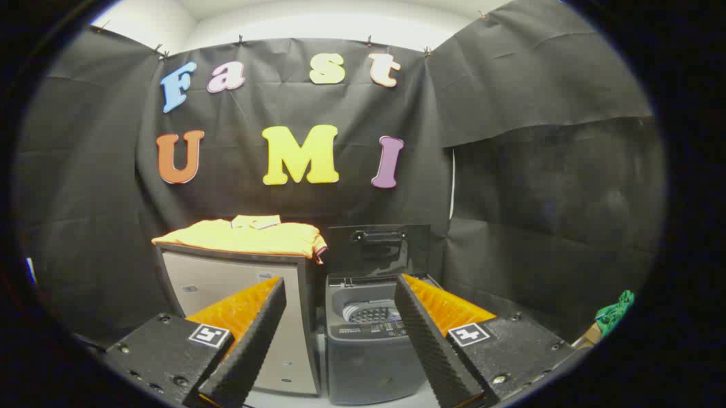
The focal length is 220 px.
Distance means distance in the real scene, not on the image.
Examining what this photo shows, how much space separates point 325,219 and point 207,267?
0.710 metres

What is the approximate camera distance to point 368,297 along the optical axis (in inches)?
26.56

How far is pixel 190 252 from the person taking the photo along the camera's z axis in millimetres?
362

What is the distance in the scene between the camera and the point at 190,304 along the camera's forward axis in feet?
1.199

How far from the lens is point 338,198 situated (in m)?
1.065

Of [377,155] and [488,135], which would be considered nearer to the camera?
[488,135]

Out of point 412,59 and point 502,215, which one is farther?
point 412,59

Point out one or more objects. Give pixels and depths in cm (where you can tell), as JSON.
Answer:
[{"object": "pale cabinet", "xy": [294, 337], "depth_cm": 44.2}, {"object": "green cloth", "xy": [614, 311]}, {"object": "drum", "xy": [371, 313]}, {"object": "folded yellow shirt", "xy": [241, 235], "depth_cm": 49.5}, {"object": "small top-loading washing machine", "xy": [371, 348], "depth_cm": 40.7}]

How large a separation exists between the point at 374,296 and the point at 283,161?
77.3 cm

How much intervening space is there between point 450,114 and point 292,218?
3.270ft

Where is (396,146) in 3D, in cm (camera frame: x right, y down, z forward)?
(17.9, -33.5, 109.4)

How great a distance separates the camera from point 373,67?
3.255 ft

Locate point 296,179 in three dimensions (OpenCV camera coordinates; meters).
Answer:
(-0.308, -0.133, 0.996)

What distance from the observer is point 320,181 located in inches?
40.40

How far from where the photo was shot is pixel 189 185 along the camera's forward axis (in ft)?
2.839

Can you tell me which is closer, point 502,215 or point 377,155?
point 502,215

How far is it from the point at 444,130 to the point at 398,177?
1.273 ft

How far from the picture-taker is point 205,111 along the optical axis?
0.837 meters
